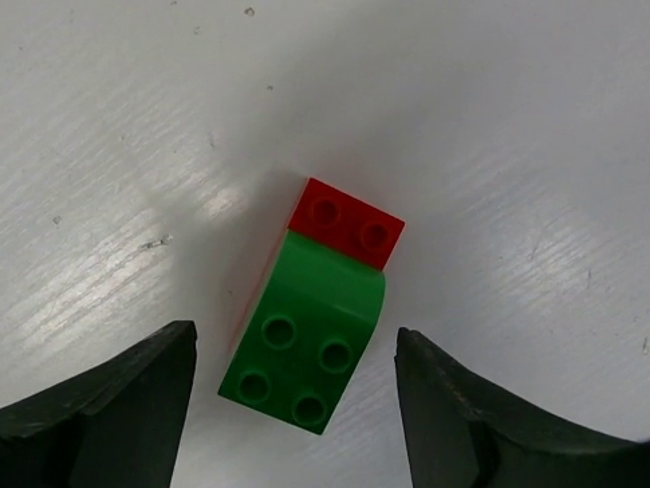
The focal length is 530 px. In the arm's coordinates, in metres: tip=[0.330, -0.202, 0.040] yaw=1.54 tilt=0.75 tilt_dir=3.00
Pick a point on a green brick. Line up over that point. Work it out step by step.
Green brick: at (303, 342)
Going straight down, the gripper lands at: (292, 338)
Gap right in the image ≈ 0.002 m
Gap up in the image ≈ 0.002 m
Image right, in the arm's axes = (cos(yaw), sin(yaw)) = (cos(1.54), sin(1.54)) = (0.031, 1.000)
Image up, in the arm's axes = (-sin(yaw), cos(yaw)) = (-1.000, 0.031)
Move = gap right × image right + gap up × image up = 0.002 × (0.031, 1.000) + 0.002 × (-1.000, 0.031) = (-0.002, 0.002) m
Target = tip + move = (0.330, -0.202) + (-0.002, 0.002) = (0.328, -0.200) m
Length of the move = √((-0.002)² + 0.002²) = 0.003 m
Lined up before the move (within 0.02 m)? 0.003 < 0.02, so yes
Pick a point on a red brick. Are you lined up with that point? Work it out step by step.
Red brick: at (347, 221)
Going straight down, the gripper lands at: (292, 338)
Gap right in the image ≈ 0.016 m
Gap up in the image ≈ 0.034 m
Image right, in the arm's axes = (cos(yaw), sin(yaw)) = (cos(1.54), sin(1.54)) = (0.031, 1.000)
Image up, in the arm's axes = (-sin(yaw), cos(yaw)) = (-1.000, 0.031)
Move = gap right × image right + gap up × image up = 0.016 × (0.031, 1.000) + 0.034 × (-1.000, 0.031) = (-0.034, 0.017) m
Target = tip + move = (0.330, -0.202) + (-0.034, 0.017) = (0.296, -0.185) m
Length of the move = √((-0.034)² + 0.017²) = 0.038 m
Lined up (within 0.02 m)? 0.038 ≥ 0.02, so no
